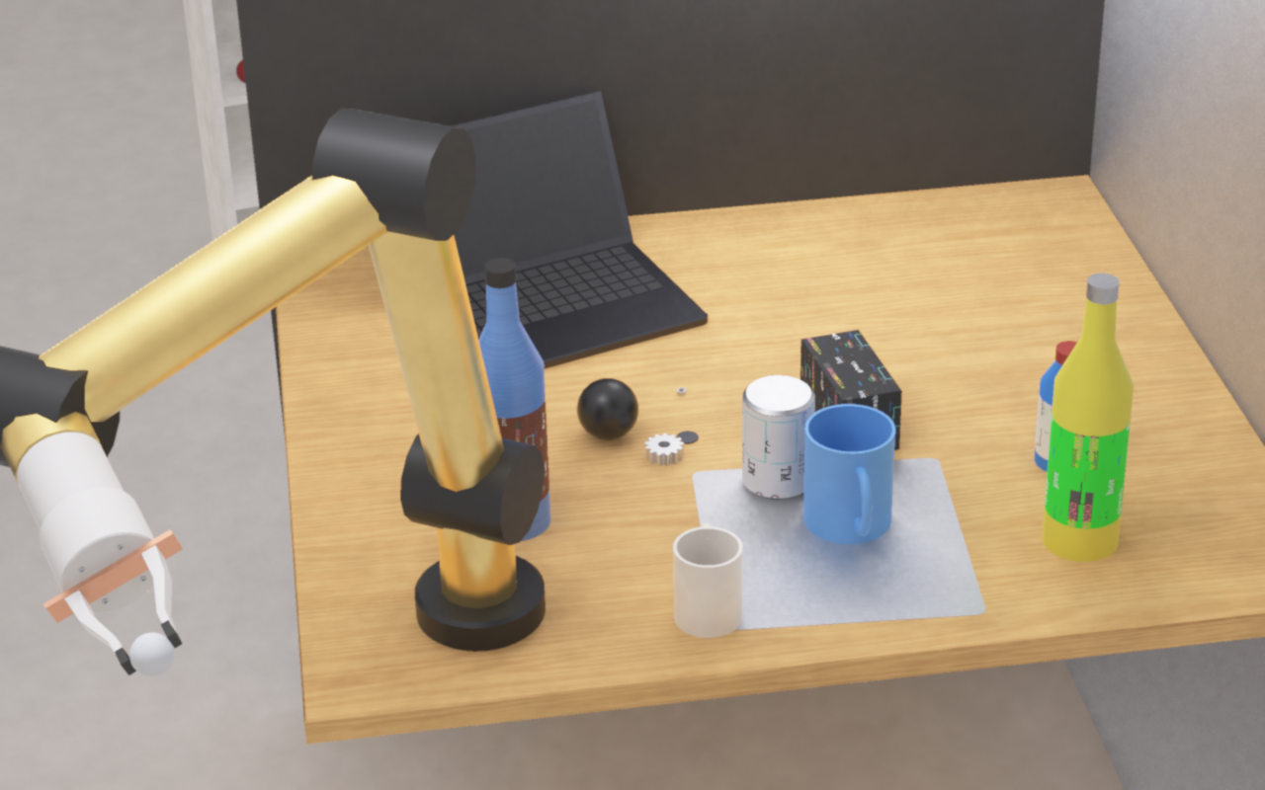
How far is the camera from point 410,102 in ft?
10.064

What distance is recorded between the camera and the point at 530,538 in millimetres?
2619

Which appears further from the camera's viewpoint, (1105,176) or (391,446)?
(1105,176)

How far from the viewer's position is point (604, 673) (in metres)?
2.433

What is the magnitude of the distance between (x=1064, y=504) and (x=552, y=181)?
827 mm

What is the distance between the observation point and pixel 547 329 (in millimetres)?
2945

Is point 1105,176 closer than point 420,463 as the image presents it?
No

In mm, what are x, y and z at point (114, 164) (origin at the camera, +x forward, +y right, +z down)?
(4939, -993, -442)

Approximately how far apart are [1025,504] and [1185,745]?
60.5cm

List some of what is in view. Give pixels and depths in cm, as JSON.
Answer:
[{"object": "mug", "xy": [848, 473], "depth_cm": 255.4}]

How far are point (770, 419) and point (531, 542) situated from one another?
273mm

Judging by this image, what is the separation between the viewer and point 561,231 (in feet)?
10.101

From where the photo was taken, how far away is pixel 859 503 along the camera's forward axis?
2.574 m

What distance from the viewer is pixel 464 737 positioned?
137.35 inches

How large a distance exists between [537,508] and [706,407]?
415mm

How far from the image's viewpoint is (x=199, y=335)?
2.113m

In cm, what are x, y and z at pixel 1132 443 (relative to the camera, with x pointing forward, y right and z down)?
(274.5, 53.2, 5.2)
